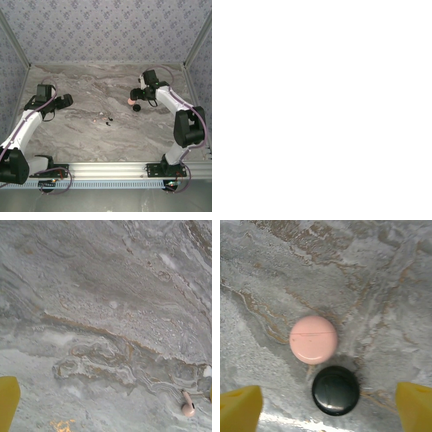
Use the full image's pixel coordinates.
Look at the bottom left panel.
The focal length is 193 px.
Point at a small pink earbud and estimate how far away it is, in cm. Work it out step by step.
Location: (188, 406)
Opposite edges: (188, 393), (188, 416)
Size in pixels = 416 − 393 = 23 px
Physical size ≈ 3.2 cm
Distance = focal length × physical size ÷ size in pixels = 193 × 3.2 ÷ 23 = 26.9 cm
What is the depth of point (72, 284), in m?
0.239
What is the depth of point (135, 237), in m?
0.280
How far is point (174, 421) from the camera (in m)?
0.259
